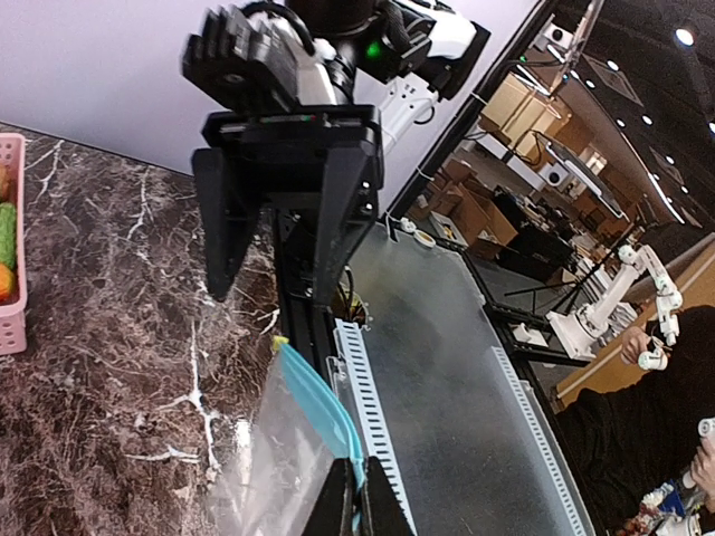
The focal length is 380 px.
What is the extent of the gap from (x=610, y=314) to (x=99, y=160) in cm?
117.8

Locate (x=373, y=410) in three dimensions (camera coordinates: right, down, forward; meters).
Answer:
(0.033, 0.180, 0.470)

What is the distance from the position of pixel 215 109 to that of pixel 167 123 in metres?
0.09

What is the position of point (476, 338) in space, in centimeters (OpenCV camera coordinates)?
(25.7, 13.8, 73.0)

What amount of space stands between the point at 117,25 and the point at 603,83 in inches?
215.53

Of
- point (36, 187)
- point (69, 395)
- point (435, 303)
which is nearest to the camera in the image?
point (69, 395)

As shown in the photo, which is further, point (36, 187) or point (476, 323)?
point (476, 323)

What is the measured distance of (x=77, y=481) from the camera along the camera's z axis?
9.21 inches

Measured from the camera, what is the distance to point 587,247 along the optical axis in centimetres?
419.5

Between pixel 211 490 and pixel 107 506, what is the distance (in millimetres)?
99

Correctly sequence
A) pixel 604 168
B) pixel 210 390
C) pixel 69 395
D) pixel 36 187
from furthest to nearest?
pixel 604 168 > pixel 36 187 > pixel 210 390 > pixel 69 395

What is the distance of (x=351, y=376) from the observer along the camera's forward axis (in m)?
0.49

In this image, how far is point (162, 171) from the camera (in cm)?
59.9

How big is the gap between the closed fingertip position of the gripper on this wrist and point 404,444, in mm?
403

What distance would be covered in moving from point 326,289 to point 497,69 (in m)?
0.69

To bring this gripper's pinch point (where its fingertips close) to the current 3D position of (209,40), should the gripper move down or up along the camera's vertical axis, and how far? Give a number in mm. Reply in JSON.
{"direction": "up", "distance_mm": 137}

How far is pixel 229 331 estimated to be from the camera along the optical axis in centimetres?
44.7

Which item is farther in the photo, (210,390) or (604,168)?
(604,168)

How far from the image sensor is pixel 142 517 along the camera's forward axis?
0.807 ft

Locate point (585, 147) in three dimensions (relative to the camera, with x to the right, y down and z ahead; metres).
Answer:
(3.436, -1.758, 4.613)

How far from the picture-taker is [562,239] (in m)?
3.51

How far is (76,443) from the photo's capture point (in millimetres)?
256

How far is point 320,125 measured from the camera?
0.19 m

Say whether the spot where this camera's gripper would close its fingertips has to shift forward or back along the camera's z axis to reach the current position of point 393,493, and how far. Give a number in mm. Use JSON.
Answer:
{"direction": "back", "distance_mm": 20}

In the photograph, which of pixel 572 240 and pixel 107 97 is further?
pixel 572 240

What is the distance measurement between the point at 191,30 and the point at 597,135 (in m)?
5.67

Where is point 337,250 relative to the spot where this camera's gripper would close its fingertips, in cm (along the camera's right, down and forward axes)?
(-0.7, -6.3, 9.4)
